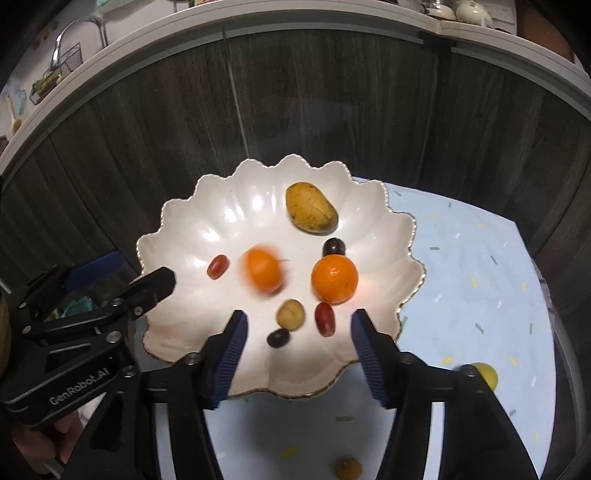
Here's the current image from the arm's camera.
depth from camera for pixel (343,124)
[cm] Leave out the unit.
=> 40.0
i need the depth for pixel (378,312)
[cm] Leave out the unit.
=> 18.0
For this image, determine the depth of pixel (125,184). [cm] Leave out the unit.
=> 34.9
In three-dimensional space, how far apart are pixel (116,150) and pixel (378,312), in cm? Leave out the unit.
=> 49.1
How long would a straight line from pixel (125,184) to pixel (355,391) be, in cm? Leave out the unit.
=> 51.4
